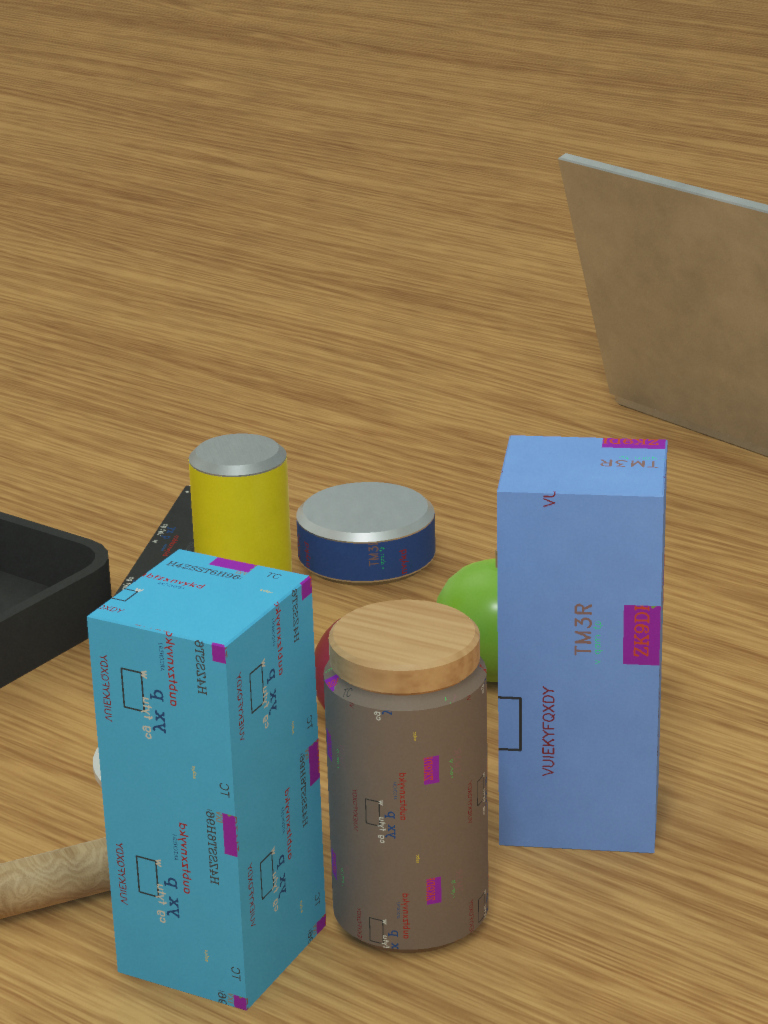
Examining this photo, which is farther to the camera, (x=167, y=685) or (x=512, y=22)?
(x=512, y=22)

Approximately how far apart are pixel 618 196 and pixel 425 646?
0.601 m

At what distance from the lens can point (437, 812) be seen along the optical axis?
1.021 meters

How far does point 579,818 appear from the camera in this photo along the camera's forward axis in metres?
1.122

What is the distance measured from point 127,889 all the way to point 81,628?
34.0cm

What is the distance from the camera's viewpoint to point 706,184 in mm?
2166

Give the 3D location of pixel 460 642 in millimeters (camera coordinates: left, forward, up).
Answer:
(-33, 1011, -57)

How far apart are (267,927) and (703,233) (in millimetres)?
642

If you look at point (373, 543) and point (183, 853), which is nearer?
point (183, 853)

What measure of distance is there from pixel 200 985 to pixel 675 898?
22.9 centimetres

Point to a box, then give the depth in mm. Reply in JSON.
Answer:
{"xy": [210, 774], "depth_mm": 974}

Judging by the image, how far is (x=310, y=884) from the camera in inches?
41.47

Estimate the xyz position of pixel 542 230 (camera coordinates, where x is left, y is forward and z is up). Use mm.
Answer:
(-140, 2048, 248)

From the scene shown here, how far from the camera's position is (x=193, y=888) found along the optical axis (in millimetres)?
1004

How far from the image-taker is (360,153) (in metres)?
2.295

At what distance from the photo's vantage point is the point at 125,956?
1.040 metres

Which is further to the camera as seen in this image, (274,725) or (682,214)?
(682,214)

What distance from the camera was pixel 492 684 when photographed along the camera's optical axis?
1.286 m
